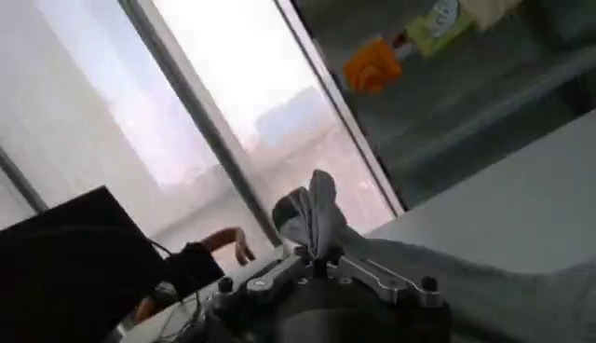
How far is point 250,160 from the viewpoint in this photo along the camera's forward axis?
71.45 inches

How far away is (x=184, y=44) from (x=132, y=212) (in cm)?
109.6

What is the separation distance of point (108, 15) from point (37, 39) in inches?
17.90

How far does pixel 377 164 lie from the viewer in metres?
1.057

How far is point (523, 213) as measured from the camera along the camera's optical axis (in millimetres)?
434

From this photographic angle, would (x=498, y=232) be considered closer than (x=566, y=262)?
No

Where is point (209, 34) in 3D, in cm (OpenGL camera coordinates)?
(-49.1, 77.3, -167.2)

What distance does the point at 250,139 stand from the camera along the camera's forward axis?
70.25 inches

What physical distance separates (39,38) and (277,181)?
5.218 feet

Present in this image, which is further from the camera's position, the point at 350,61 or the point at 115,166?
the point at 115,166

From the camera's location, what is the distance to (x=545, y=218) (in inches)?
15.87

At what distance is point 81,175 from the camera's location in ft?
6.328

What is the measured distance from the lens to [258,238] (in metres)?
1.925

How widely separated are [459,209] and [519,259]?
17.6 centimetres

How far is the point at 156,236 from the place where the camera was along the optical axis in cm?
198.6

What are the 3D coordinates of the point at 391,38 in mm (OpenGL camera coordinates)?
(432, 637, -1425)

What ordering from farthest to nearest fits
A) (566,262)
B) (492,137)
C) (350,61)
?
(492,137), (350,61), (566,262)
